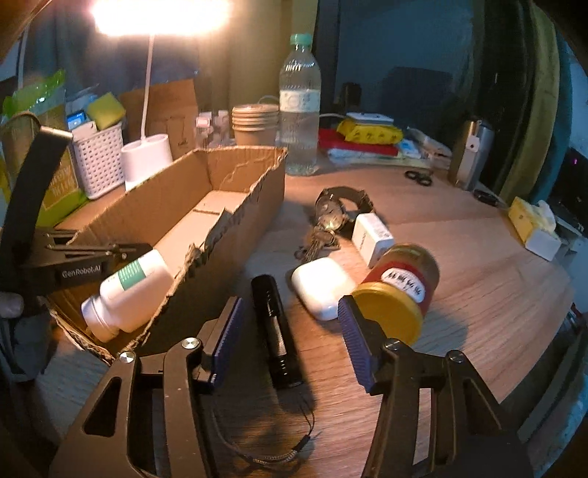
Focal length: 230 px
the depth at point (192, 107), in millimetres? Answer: Around 322 millimetres.
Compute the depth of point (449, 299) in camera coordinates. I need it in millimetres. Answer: Around 176 millimetres.
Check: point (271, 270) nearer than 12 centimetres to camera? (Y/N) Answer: N.
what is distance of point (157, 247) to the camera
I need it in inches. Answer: Around 8.5 inches.
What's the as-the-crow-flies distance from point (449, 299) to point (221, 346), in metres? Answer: Around 0.207 metres.
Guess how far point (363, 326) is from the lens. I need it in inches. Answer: Around 3.5 inches.
